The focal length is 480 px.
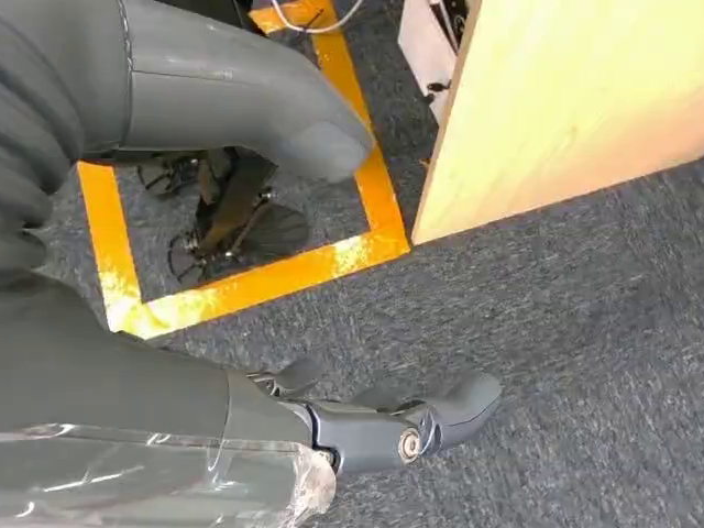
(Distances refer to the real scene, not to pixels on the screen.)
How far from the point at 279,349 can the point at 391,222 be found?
293 millimetres

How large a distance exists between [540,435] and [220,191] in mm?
613

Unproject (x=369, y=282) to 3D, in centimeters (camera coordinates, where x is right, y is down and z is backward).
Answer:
(3.0, 3.1, -82.1)

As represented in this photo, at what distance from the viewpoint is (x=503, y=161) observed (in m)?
0.606

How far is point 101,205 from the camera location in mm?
865

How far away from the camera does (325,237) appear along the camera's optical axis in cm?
84.5

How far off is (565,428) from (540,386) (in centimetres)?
7.6

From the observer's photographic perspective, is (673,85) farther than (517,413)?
No

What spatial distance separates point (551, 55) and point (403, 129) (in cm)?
50.8

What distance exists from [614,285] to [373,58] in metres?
0.633

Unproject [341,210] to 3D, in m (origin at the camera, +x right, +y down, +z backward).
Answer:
(-0.018, -0.096, -0.860)

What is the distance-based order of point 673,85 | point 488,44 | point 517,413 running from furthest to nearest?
point 517,413 > point 673,85 > point 488,44

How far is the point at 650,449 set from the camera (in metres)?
0.746

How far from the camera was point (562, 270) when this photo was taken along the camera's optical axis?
832 millimetres

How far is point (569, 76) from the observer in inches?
18.02

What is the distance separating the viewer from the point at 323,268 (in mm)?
828

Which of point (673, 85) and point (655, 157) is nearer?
point (673, 85)

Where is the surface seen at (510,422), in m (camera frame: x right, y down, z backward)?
(0.258, 0.258, -0.757)

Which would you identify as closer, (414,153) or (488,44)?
(488,44)

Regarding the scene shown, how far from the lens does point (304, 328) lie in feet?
2.619

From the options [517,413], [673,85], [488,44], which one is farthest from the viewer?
[517,413]

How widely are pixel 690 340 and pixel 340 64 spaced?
32.54 inches

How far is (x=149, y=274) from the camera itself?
83.1cm
